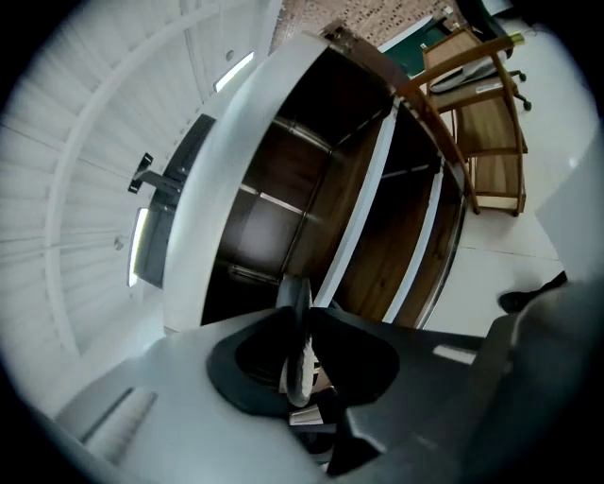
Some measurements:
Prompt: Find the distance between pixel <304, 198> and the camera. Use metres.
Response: 0.652 metres.

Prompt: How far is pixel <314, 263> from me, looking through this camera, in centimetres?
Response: 42.7 centimetres.

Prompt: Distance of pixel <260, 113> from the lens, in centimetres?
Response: 18.3 centimetres.

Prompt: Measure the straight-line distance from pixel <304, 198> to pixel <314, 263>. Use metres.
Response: 0.347 metres.

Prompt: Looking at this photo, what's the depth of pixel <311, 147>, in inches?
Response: 23.7 inches.

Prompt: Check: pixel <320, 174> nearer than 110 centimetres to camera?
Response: Yes.

